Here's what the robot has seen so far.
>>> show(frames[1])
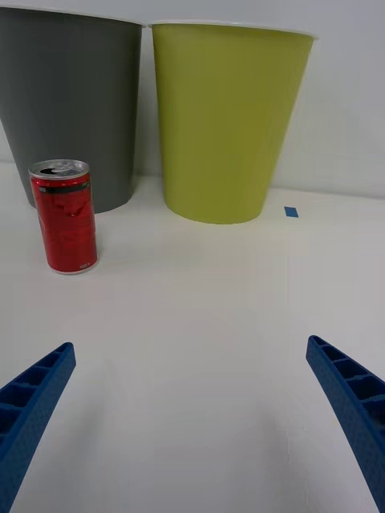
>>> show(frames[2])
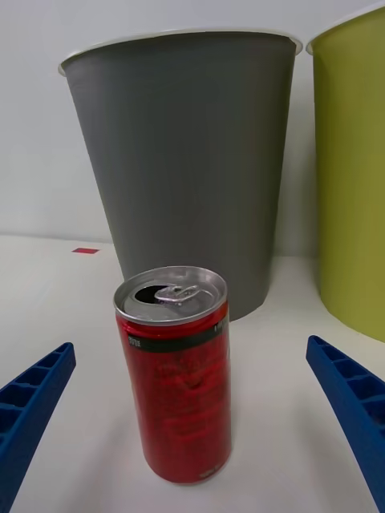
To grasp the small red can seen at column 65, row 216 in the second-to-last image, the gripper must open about 5.0 centimetres.
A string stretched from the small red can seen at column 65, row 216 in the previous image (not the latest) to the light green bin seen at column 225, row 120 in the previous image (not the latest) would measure 21.0 centimetres.
